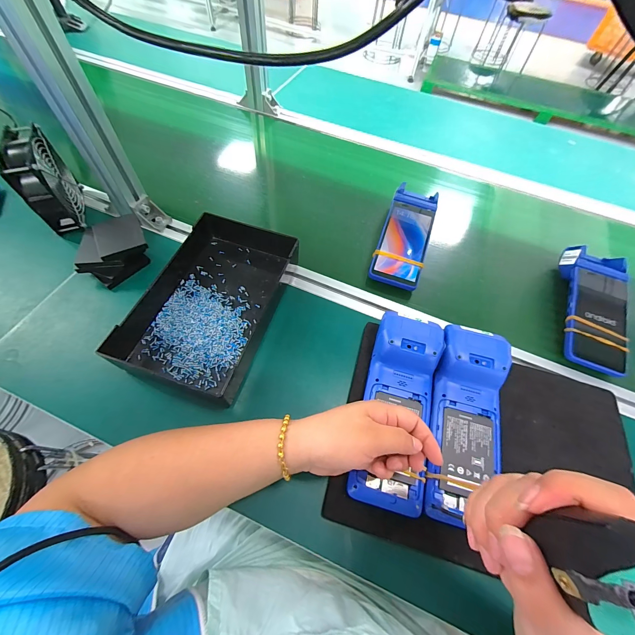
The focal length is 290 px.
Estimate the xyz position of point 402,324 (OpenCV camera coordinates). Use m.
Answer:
(0.108, 0.009, 0.373)

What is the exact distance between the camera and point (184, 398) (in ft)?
1.286

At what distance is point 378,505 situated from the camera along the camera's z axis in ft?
1.006

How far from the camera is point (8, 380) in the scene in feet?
1.211

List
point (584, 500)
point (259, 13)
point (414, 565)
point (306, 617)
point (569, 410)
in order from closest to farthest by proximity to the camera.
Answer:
point (584, 500) → point (306, 617) → point (414, 565) → point (569, 410) → point (259, 13)

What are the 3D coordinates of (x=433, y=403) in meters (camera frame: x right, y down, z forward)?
(0.142, 0.105, 0.360)

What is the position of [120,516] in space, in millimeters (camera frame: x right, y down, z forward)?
(-170, 172, 254)

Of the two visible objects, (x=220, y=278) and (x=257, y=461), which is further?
(x=220, y=278)

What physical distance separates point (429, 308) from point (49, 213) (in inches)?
24.65

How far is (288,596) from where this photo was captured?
262mm

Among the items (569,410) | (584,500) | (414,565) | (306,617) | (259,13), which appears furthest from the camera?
(259,13)

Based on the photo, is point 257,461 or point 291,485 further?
point 291,485

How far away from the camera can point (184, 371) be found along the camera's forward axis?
38.0 centimetres

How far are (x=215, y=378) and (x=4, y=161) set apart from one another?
17.13 inches

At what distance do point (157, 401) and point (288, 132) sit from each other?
66.3 cm

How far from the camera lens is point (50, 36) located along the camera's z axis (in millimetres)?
320

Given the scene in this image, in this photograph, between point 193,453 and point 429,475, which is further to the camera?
point 429,475

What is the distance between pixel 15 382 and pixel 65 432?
928 millimetres

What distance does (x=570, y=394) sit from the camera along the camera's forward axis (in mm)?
394

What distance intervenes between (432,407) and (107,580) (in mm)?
339

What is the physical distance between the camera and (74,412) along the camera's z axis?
0.370 metres

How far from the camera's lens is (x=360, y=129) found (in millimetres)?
720

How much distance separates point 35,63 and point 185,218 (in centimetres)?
25.0
